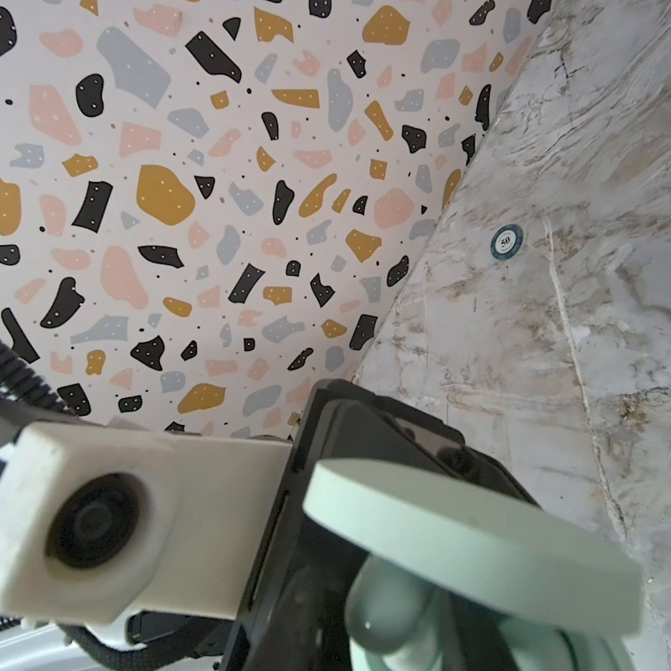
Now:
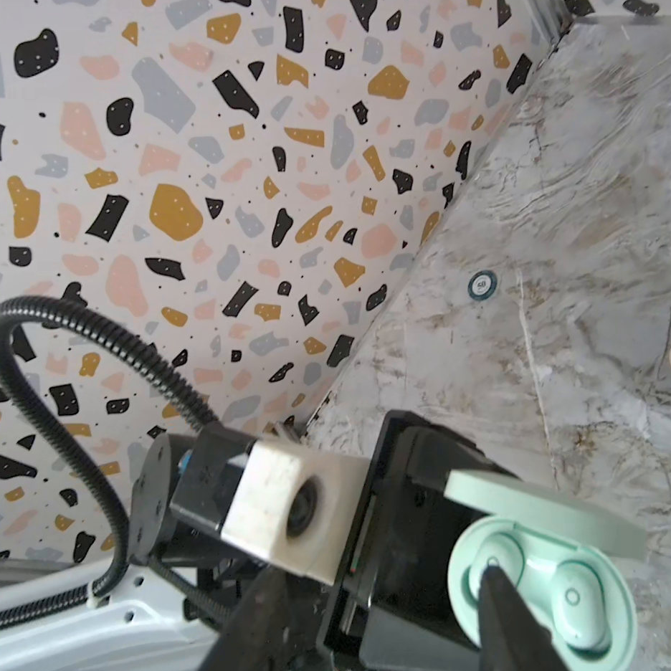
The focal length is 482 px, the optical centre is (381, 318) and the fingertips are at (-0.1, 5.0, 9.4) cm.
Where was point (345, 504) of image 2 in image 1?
[226, 509]
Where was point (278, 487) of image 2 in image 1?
[30, 493]
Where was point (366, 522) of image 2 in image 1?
[275, 534]
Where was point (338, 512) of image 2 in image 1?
[189, 524]
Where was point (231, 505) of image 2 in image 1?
out of view
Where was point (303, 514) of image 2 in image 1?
[108, 530]
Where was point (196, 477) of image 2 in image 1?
out of view
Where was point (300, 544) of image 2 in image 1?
[99, 577]
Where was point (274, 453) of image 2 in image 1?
[40, 440]
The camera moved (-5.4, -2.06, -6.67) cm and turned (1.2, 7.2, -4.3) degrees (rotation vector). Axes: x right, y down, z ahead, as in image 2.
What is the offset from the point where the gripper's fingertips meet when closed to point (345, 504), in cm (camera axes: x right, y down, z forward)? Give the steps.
In image 1: (226, 509)
Lens distortion: small
Without the rotation = (226, 509) rotated by (-1.2, -7.2, 4.3) degrees = (139, 516)
Parallax in x = 139 − 345 = -206 px
Pixels from centre = 139 − 381 = -242 px
Depth = (focal length × move right − pixels from centre × move ahead) ÷ parallax = (482 × (-5.4) − (-242) × (-6.67)) ÷ (-206) = (-2602.8 − 1614.14) ÷ (-206) = -4216.94 ÷ (-206) = 20.5 cm
Right of the camera ≈ -1.5 cm
Down from the camera ≈ 7.4 cm
From the fingertips = (right, down, depth) − fingertips = (-1.5, 7.4, 20.5) − (-0.1, 5.0, 9.4) = (-1.4, 2.4, 11.1) cm
Between the fingers? no
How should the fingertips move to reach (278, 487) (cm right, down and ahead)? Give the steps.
In image 1: (30, 493)
Lens distortion: small
Without the rotation = (30, 493) rotated by (-1.2, -7.2, 4.3) degrees = (-91, 492)
Parallax in x = -91 − 278 = -369 px
Pixels from centre = -91 − 381 = -472 px
Depth = (focal length × move right − pixels from centre × move ahead) ÷ parallax = (482 × (-5.4) − (-472) × (-6.67)) ÷ (-369) = (-2602.8 − 3148.24) ÷ (-369) = -5751.04 ÷ (-369) = 15.6 cm
Right of the camera ≈ -3.3 cm
Down from the camera ≈ 5.1 cm
From the fingertips = (right, down, depth) − fingertips = (-3.3, 5.1, 15.6) − (-0.1, 5.0, 9.4) = (-3.2, 0.1, 6.2) cm
Between the fingers? no
